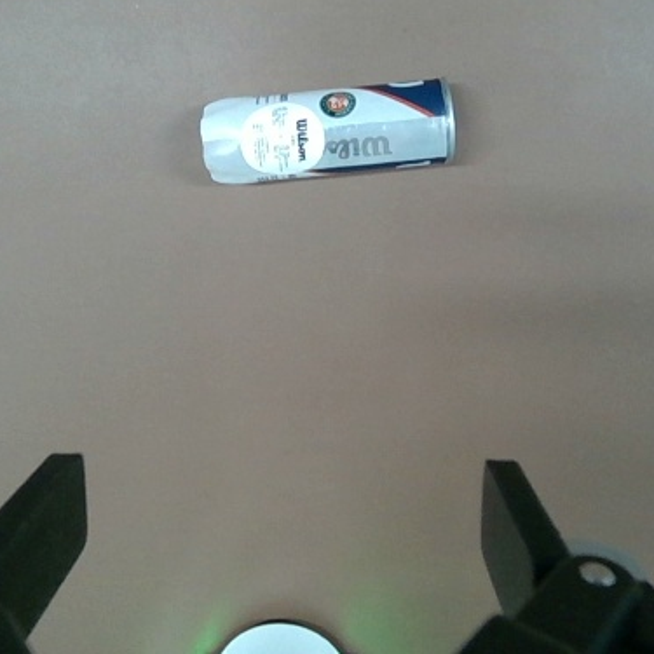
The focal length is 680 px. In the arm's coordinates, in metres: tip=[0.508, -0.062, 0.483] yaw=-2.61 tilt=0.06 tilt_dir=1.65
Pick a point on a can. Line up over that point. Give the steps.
Can: at (332, 131)
Where the gripper would land: (330, 237)
Offset right in the image ≈ 0.006 m
Offset up in the image ≈ 0.099 m
Image right, in the arm's axes = (cos(yaw), sin(yaw)) = (cos(-2.61), sin(-2.61)) = (-0.862, -0.507)
Image up, in the arm's axes = (-sin(yaw), cos(yaw)) = (0.507, -0.862)
Move = offset right * image right + offset up * image up = 0.006 * (-0.862, -0.507) + 0.099 * (0.507, -0.862) = (0.045, -0.088) m
New position = tip + move = (0.508, -0.062) + (0.045, -0.088) = (0.553, -0.150) m
Length of the move = sqrt(0.045^2 + (-0.088)^2) = 0.099 m
Lined up already (within 0.02 m)? 0.099 >= 0.02, so no
